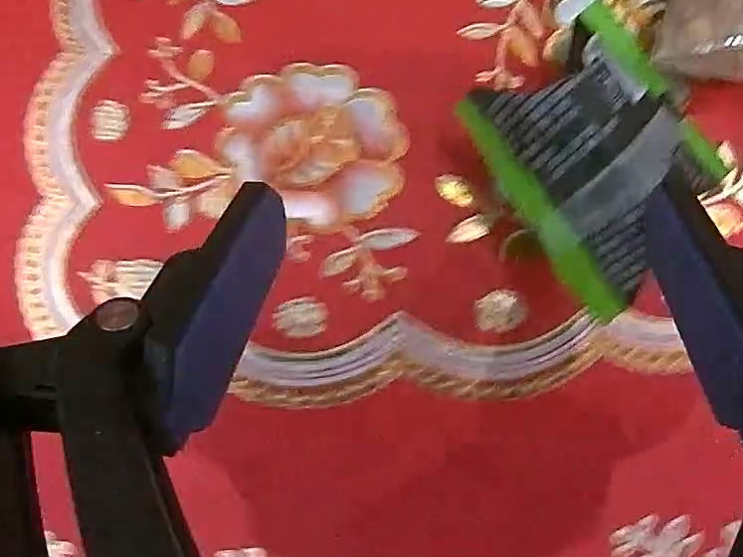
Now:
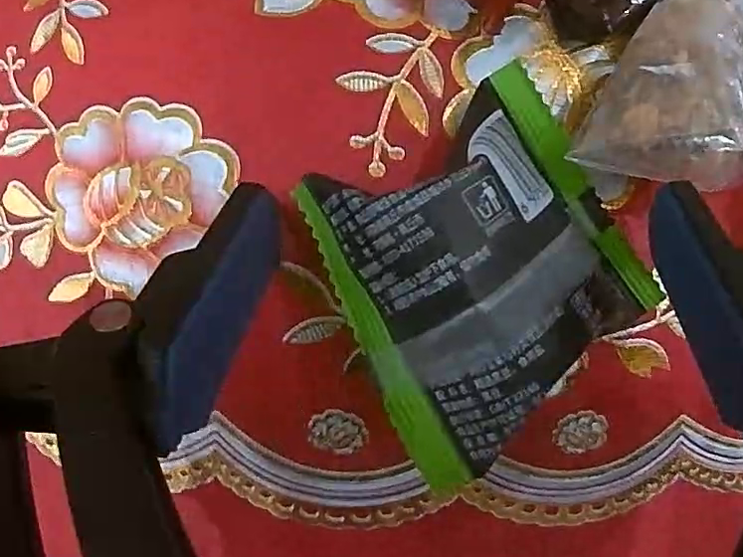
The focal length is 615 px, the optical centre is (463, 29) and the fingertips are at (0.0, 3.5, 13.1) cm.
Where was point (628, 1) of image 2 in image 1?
out of view
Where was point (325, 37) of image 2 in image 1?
[445, 0]
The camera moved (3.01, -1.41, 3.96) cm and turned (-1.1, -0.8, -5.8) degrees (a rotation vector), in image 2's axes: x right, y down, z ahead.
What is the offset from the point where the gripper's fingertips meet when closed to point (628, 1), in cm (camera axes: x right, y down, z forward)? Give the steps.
In image 1: out of view, so can't triangulate
Depth ≈ 14.6 cm
Right of the camera = (x - centre x) * depth / focal length = (628 - 463) * 14.6 / 615 = 3.9 cm
Down from the camera = (y - centre y) * depth / focal length = (1 - 29) * 14.6 / 615 = -0.7 cm
Offset = (right, down, depth) - fingertips = (3.9, -0.7, 14.6) - (0.0, 3.5, 13.1) = (3.9, -4.2, 1.5) cm
Would the fingertips close on that exact spot? no
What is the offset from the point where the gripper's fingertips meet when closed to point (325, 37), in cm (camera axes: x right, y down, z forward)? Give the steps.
In image 1: (445, 0)
Lens distortion: small
Without the rotation = (445, 0) rotated by (1.1, 0.8, 5.8) degrees = (457, -13)
Disparity in x = 457 - 325 = 132 px
Pixels from centre = 457 - 463 = -6 px
Depth = (focal length * move right - pixels from centre * move ahead) / disparity = (615 * 3.01 - (-6) * 3.96) / 132 = (1851.15 - (-23.76)) / 132 = 1874.91 / 132 = 14.2 cm
Right of the camera = (x - centre x) * depth / focal length = (325 - 463) * 14.2 / 615 = -3.2 cm
Down from the camera = (y - centre y) * depth / focal length = (37 - 29) * 14.2 / 615 = 0.2 cm
Offset = (right, down, depth) - fingertips = (-3.2, 0.2, 14.2) - (0.0, 3.5, 13.1) = (-3.2, -3.3, 1.1) cm
Would the fingertips close on that exact spot? no
